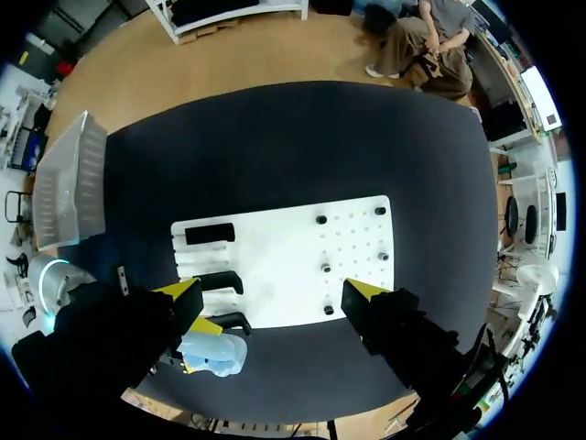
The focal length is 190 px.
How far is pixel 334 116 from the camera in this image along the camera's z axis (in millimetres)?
241

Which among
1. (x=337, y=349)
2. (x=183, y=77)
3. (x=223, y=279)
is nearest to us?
(x=223, y=279)

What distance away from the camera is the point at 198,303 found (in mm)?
102

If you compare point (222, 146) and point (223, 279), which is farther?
point (222, 146)

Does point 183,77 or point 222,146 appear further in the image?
point 183,77

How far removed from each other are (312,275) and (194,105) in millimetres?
302

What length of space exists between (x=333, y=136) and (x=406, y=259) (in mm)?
205

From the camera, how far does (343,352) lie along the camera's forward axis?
0.234 metres

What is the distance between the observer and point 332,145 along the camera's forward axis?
0.240 metres

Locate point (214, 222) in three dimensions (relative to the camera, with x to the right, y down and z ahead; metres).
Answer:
(-0.084, 0.010, 0.238)

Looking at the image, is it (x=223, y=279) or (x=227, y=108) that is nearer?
(x=223, y=279)

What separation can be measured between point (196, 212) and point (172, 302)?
0.186 m

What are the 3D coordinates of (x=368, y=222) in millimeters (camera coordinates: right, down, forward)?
(113, 10, 232)

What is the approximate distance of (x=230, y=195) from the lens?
242 mm

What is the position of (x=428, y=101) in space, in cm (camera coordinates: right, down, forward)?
(27.7, -21.1, 23.5)

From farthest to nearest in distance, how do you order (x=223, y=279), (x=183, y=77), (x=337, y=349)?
(x=183, y=77), (x=337, y=349), (x=223, y=279)

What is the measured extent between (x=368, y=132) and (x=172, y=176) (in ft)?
0.942

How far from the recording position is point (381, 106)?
9.39 inches

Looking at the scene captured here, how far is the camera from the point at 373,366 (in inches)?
9.12

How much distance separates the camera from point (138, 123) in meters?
0.252

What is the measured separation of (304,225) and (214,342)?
0.166 m

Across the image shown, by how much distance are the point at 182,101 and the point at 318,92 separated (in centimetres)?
120.8

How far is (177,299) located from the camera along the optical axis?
0.253 feet
